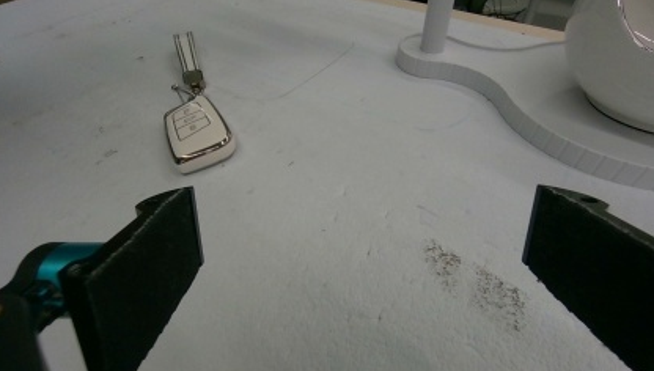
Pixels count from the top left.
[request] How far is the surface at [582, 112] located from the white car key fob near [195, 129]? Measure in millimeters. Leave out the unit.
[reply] 259
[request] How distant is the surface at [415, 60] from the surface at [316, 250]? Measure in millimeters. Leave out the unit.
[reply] 194
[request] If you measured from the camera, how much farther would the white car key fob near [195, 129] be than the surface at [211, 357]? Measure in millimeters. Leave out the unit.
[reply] 80
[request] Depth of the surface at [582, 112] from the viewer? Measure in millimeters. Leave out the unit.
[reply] 230
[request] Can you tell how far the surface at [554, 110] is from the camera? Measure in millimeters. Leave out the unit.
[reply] 231
